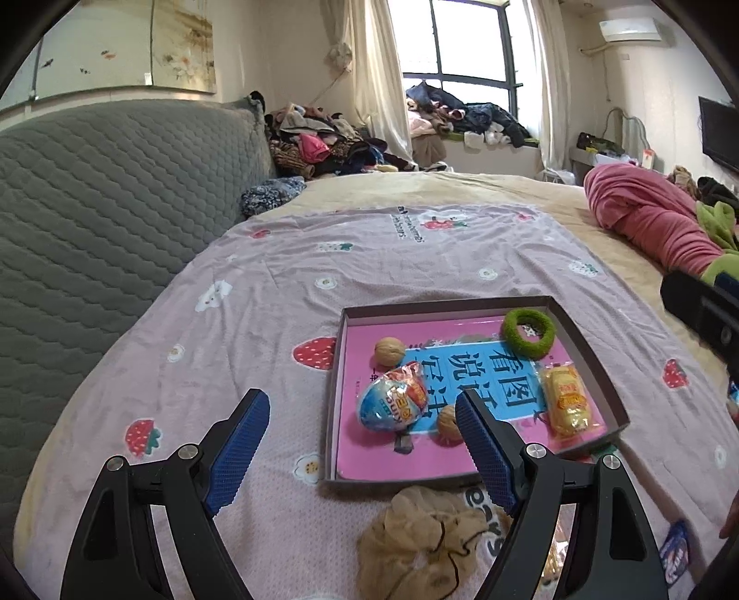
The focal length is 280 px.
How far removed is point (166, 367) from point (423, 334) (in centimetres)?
36.2

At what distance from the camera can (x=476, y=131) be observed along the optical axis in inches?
84.45

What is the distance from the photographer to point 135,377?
0.31m

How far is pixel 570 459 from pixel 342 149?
5.950 ft

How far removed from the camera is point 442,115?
2.13 metres

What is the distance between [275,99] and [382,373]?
265.1 centimetres

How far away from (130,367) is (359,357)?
13.86 inches

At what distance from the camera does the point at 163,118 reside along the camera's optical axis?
1.855 ft

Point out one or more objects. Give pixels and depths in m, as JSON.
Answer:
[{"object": "shiny egg-shaped pack", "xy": [393, 404], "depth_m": 0.233}, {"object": "tan scrunchie", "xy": [430, 536], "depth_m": 0.142}, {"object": "tray", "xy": [334, 406], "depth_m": 0.264}, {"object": "purple strawberry blanket", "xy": [259, 323], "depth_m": 0.403}]

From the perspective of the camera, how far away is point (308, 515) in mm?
192

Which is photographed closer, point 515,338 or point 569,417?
point 569,417

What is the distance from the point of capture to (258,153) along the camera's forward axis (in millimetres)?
1196

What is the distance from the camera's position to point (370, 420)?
0.767 ft

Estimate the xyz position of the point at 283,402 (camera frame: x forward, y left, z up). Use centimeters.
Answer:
(29.3, 8.9, -9.4)

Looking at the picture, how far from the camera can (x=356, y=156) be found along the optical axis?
1.60 m

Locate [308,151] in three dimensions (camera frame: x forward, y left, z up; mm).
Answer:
(1408, 323, 937)

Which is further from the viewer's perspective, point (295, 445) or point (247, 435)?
point (295, 445)

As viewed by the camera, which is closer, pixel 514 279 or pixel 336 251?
pixel 514 279
